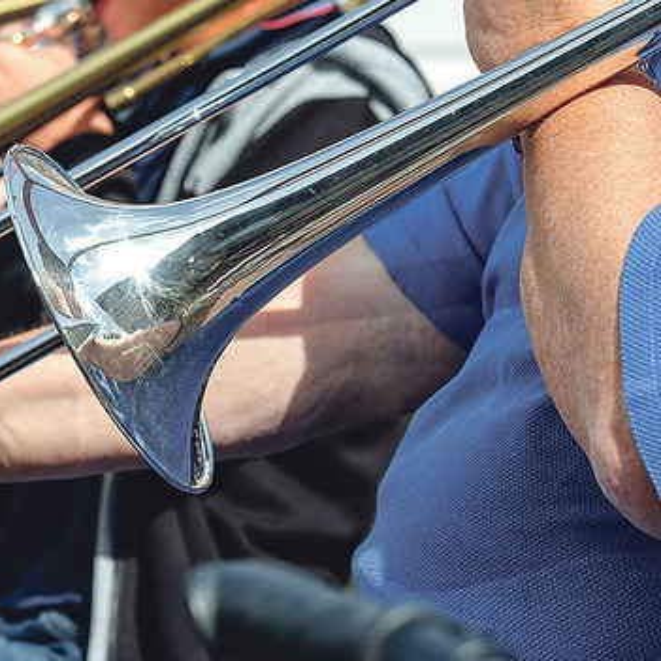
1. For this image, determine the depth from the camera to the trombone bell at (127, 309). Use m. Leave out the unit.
0.906
